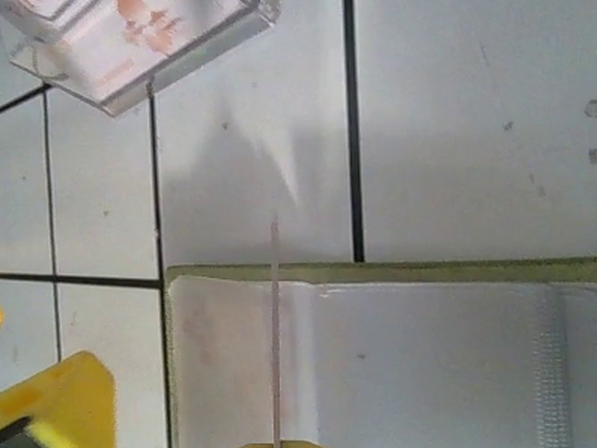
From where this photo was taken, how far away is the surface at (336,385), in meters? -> ~0.176 meters
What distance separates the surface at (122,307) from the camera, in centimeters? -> ~25.9 centimeters
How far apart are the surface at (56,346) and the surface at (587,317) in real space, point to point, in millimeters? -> ~266 millimeters
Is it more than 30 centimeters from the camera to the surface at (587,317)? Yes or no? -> No
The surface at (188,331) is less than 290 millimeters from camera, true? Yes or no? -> Yes
